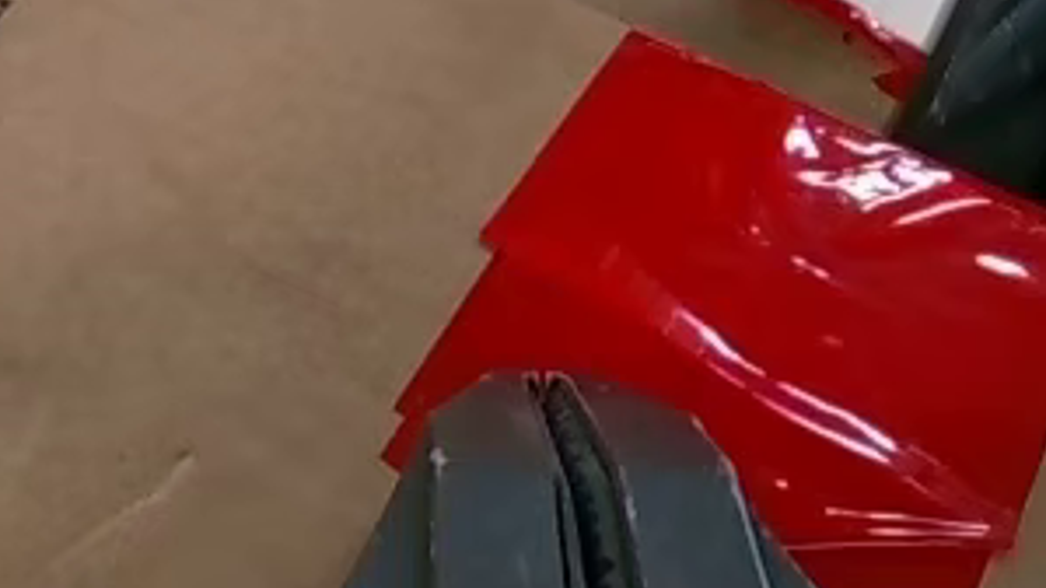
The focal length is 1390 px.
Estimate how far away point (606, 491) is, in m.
0.074
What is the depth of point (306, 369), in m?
0.104
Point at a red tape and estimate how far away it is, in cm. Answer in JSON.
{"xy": [802, 330], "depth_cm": 10.8}
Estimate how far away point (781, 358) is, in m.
0.107
